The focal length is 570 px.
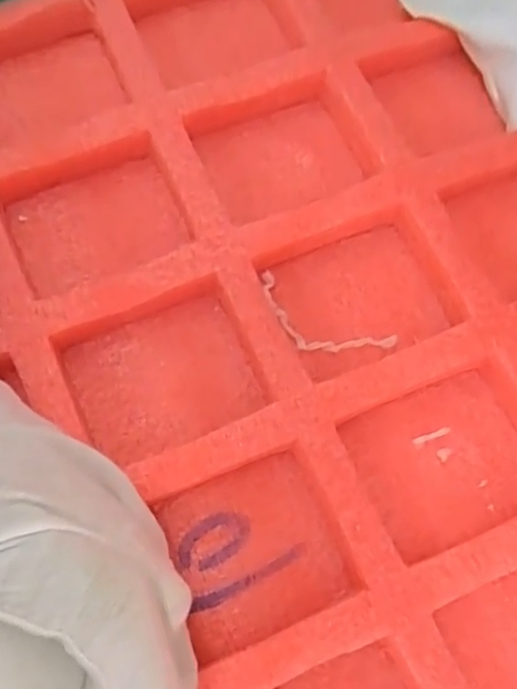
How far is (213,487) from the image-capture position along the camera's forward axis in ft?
0.66

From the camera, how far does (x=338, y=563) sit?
0.620 feet

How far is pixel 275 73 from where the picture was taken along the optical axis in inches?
10.25

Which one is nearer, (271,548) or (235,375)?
(271,548)

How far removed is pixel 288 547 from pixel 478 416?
87 mm

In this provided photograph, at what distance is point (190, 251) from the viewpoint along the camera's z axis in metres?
0.22

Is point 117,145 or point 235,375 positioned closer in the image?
point 235,375

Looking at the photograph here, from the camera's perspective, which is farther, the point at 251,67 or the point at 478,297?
the point at 251,67

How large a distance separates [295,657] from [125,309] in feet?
0.44

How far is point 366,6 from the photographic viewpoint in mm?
278

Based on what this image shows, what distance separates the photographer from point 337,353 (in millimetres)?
220

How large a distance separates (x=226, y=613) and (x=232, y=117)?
0.20m

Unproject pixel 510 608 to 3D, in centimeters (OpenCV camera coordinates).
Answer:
(8.5, 8.9, 18.4)

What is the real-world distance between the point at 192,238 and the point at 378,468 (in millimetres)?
111

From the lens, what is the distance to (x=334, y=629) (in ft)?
0.56

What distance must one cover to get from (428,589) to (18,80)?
0.859 feet

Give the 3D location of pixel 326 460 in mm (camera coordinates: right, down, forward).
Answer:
(23, 40, 192)

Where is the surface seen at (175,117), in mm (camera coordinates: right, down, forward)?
(-34, -91, 247)

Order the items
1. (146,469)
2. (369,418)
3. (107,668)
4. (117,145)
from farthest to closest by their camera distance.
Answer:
(117,145), (369,418), (146,469), (107,668)

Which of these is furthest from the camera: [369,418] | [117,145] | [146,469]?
[117,145]

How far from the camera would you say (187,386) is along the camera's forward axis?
8.52 inches

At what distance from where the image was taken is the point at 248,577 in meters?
0.19

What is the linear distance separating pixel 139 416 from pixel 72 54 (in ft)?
0.55
